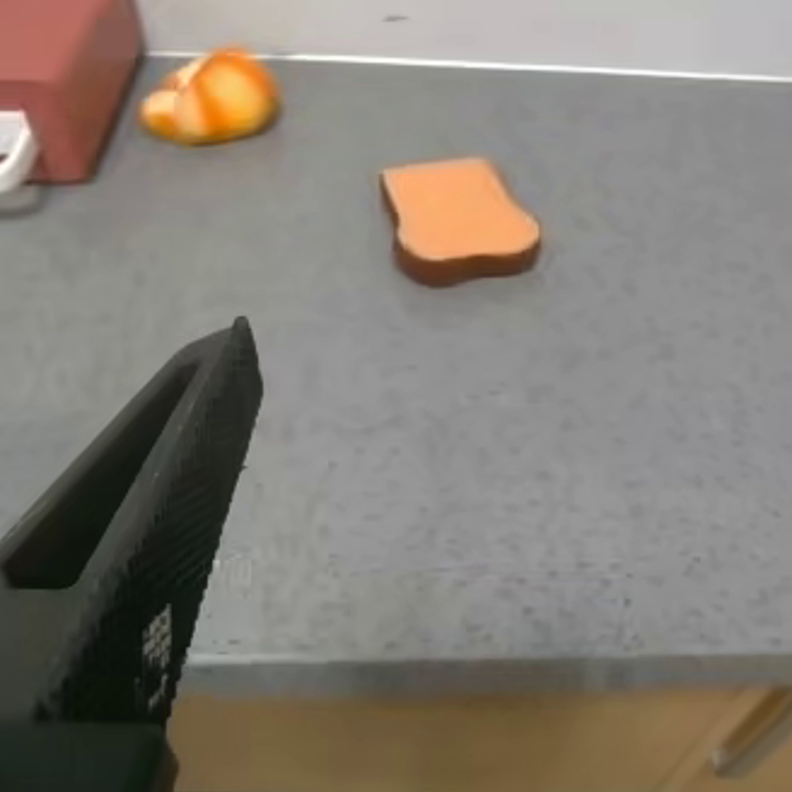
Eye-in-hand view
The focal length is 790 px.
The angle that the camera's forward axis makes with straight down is 42 deg.
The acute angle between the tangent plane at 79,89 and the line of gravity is 2 deg.
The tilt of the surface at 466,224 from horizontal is 0 deg.
